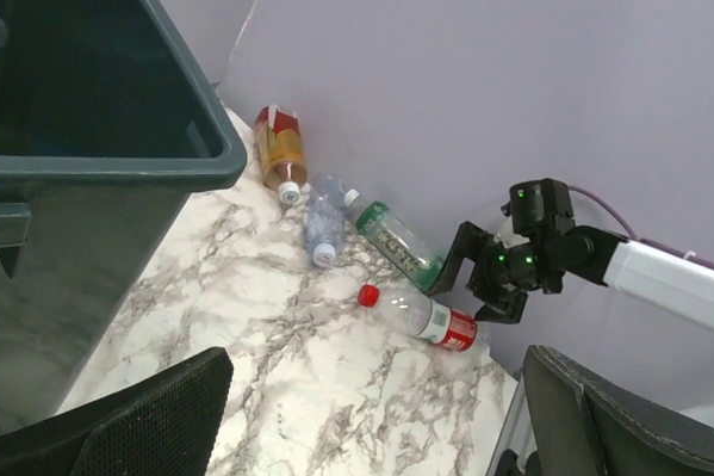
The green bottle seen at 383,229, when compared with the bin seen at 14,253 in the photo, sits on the right.
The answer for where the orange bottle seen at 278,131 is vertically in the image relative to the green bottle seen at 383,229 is up.
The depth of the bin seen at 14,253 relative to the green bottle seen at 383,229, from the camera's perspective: closer.
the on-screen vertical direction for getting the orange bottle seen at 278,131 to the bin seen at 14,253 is down
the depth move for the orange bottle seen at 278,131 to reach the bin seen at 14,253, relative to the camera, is closer
